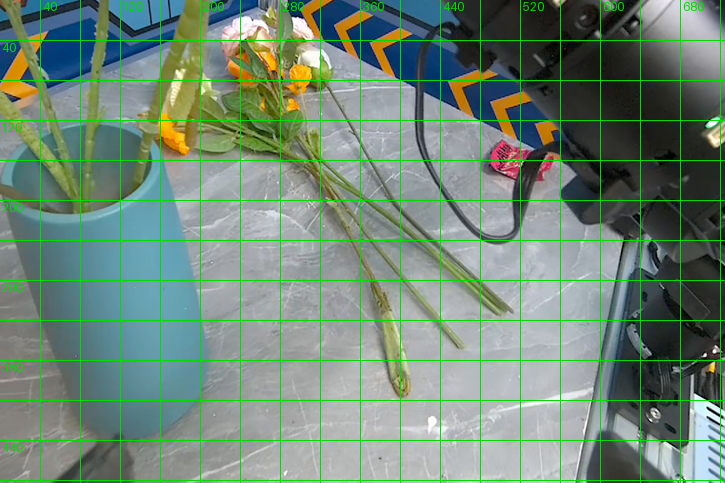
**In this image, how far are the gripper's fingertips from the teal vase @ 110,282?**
7.6 inches.

